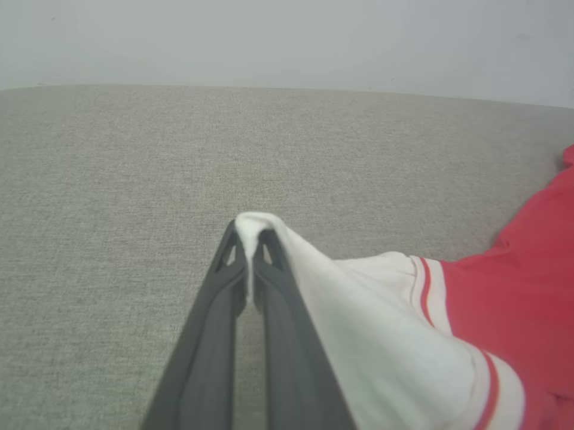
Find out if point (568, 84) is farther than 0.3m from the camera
yep
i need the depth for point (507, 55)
Measured from the camera, point (507, 55) is 0.595m away.
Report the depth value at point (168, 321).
Measured from the camera, point (168, 321) is 0.153m away.
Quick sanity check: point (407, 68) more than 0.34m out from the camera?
yep
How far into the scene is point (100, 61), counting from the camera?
The depth at point (100, 61) is 0.489m.
